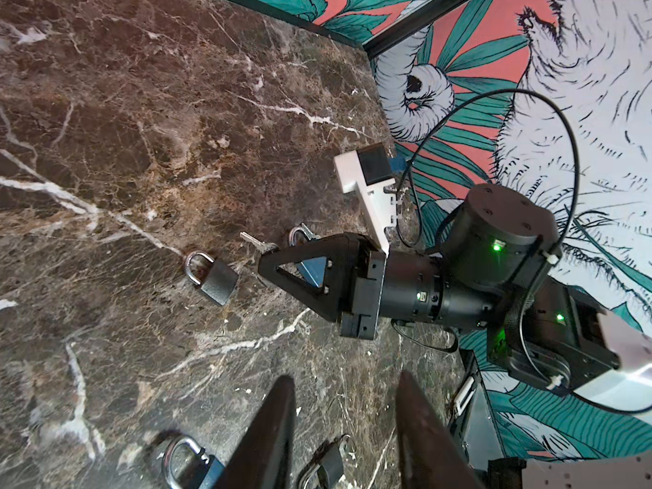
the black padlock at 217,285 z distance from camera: 29.1 centimeters
